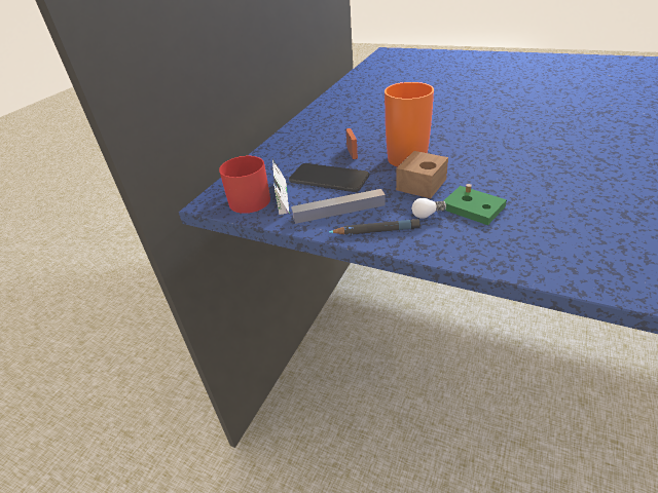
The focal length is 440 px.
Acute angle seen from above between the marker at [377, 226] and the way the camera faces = 89 deg
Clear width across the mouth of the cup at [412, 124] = 9 cm
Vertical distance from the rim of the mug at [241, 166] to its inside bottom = 7 cm
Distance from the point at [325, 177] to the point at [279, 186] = 11 cm
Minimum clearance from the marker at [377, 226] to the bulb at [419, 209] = 1 cm
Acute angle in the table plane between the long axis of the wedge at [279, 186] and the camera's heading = 4 deg
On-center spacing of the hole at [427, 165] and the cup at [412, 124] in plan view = 12 cm
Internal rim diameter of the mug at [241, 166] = 8 cm
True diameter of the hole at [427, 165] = 3 cm
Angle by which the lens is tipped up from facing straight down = 52 deg
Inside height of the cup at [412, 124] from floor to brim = 13 cm
